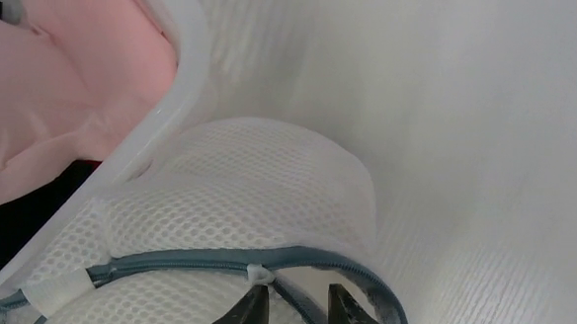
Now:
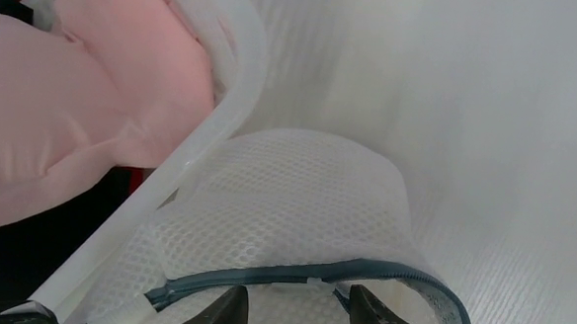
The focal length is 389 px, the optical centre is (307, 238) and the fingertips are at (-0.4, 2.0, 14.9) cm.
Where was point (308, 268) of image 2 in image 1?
[249, 253]
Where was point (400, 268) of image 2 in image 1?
[338, 258]
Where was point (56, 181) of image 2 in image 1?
[15, 173]
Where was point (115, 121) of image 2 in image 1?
[77, 114]
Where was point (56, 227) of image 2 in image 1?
[18, 220]
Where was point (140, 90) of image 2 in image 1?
[106, 84]
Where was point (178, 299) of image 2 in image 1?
[118, 278]
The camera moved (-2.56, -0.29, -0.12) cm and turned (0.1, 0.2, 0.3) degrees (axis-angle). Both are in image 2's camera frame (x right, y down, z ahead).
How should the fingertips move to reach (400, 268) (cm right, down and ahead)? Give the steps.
Match in image 1: (338, 258)
Lens distortion: small
Corrected for the turn = (338, 258) rotated by (-0.1, -0.2, -0.3) degrees = (337, 259)
Disparity in x = 337 − 400 = -63 px
Pixels from centre = 337 − 307 = 30 px
Depth = (focal length × move right − pixels from centre × move ahead) / disparity = (389 × (-2.56) − 30 × (-0.12)) / (-63) = (-995.84 − (-3.6)) / (-63) = -992.24 / (-63) = 15.7 cm
Right of the camera = (x − centre x) × depth / focal length = (400 − 307) × 15.7 / 389 = 3.8 cm
Down from the camera = (y − centre y) × depth / focal length = (268 − 238) × 15.7 / 389 = 1.2 cm
Offset = (right, down, depth) − fingertips = (3.8, 1.2, 15.7) − (-0.4, 2.0, 14.9) = (4.2, -0.8, 0.8) cm
Would the fingertips close on that exact spot? maybe
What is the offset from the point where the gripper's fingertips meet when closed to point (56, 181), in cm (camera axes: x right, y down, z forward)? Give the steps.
Match in image 1: (15, 173)
Lens distortion: small
Corrected for the turn = (15, 173) rotated by (-0.1, -0.2, -0.3) degrees = (13, 175)
Disparity in x = 13 − 56 = -43 px
Pixels from centre = 13 − 307 = -294 px
Depth = (focal length × move right − pixels from centre × move ahead) / disparity = (389 × (-2.56) − (-294) × (-0.12)) / (-43) = (-995.84 − 35.28) / (-43) = -1031.12 / (-43) = 24.0 cm
Right of the camera ≈ -15.7 cm
Down from the camera ≈ -3.6 cm
Offset = (right, down, depth) − fingertips = (-15.7, -3.6, 24.0) − (-0.4, 2.0, 14.9) = (-15.3, -5.6, 9.1) cm
Would the fingertips close on that exact spot? no
